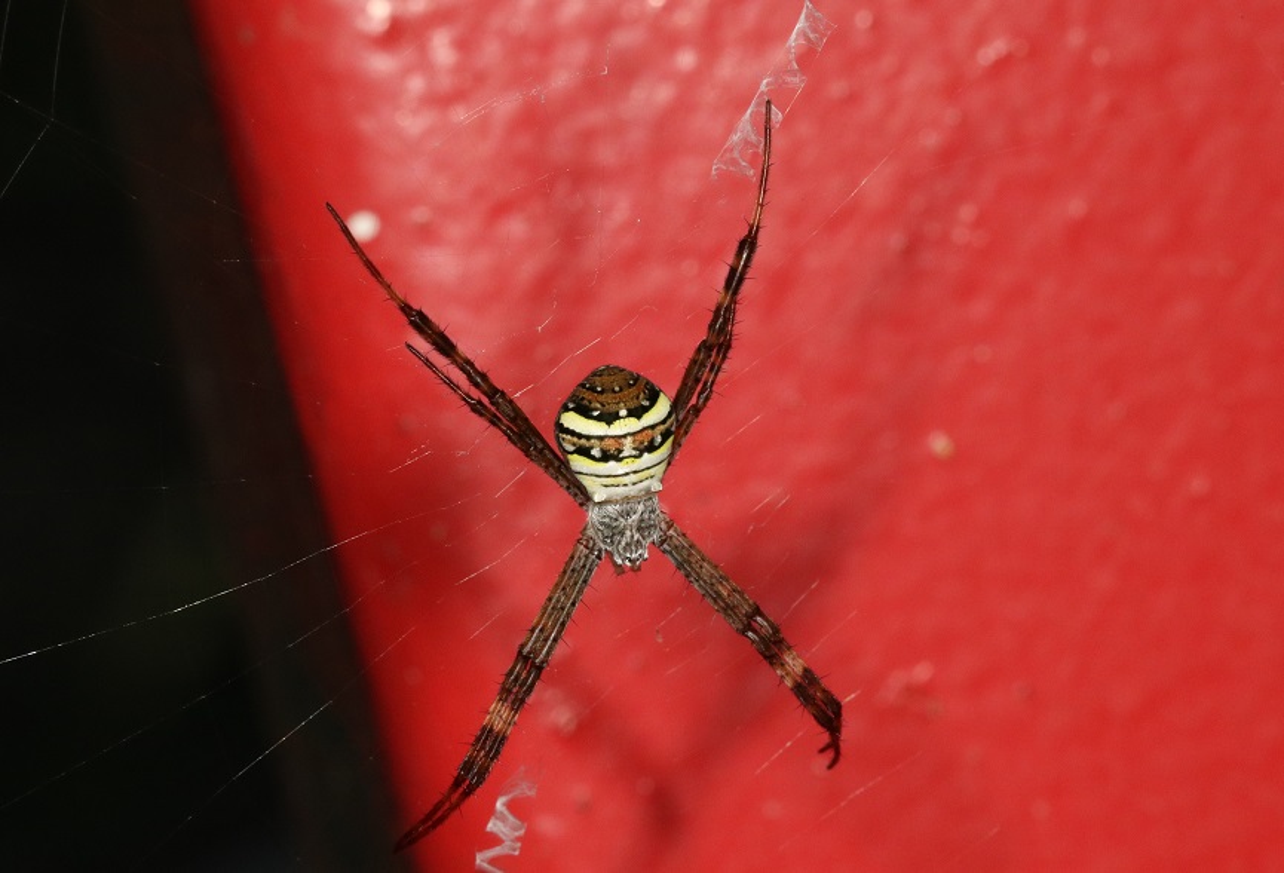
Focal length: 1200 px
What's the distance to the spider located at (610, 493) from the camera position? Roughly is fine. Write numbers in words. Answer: Nine centimetres.
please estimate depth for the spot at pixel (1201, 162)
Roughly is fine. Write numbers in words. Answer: Eleven centimetres.
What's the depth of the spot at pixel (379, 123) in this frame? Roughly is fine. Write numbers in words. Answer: Ten centimetres.
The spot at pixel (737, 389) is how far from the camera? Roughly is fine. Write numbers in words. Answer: Eleven centimetres.
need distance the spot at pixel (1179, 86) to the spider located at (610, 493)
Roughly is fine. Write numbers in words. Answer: Seven centimetres.
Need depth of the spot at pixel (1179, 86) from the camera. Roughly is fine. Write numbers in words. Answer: Eleven centimetres.
